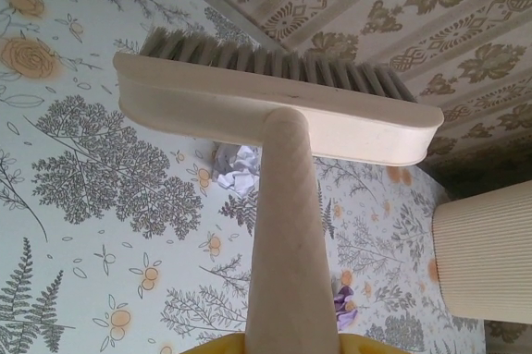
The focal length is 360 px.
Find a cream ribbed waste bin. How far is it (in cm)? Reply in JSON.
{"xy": [507, 242], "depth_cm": 51.8}
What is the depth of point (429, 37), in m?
0.413
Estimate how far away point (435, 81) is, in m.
0.479
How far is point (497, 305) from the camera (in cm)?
53.8
